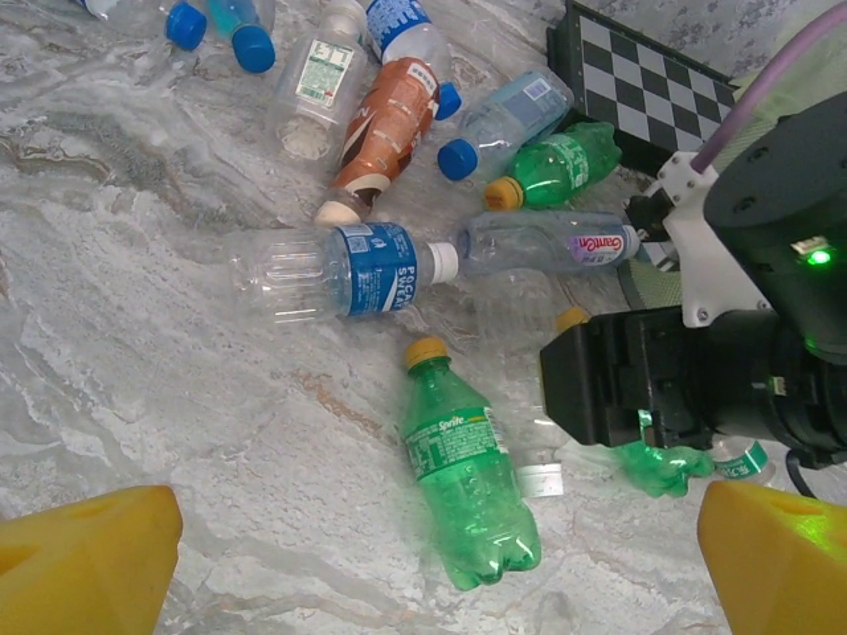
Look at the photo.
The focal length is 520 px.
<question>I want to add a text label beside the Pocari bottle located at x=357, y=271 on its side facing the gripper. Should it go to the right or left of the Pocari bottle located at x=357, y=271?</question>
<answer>right</answer>
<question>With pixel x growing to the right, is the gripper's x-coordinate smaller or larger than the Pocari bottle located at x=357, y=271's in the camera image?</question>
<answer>larger</answer>
